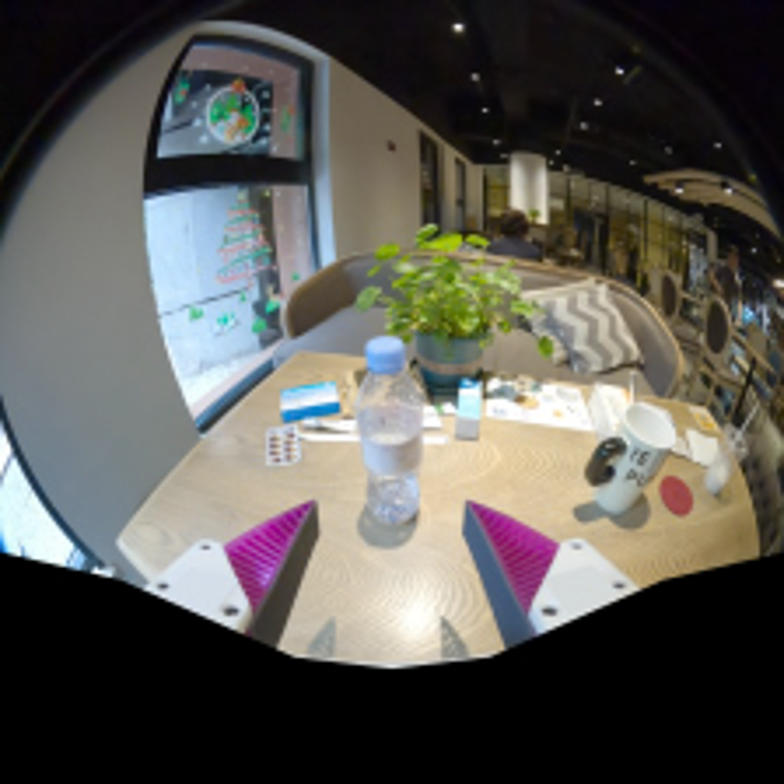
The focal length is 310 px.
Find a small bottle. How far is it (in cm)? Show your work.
Pixel: (390, 404)
Opposite edges: (358, 430), (421, 430)
Apparent size = 421 - 358 = 63 px
Real size: about 5.7 cm
Depth = focal length * real size / apparent size = 310 * 5.7 / 63 = 28.0 cm
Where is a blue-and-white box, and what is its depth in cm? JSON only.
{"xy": [323, 397], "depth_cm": 52.9}
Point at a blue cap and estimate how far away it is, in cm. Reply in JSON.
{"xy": [386, 355], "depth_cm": 24.4}
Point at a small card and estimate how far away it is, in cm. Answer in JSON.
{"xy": [285, 446], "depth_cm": 46.0}
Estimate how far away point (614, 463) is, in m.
0.297
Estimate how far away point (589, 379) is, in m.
1.041
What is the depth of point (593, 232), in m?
4.368
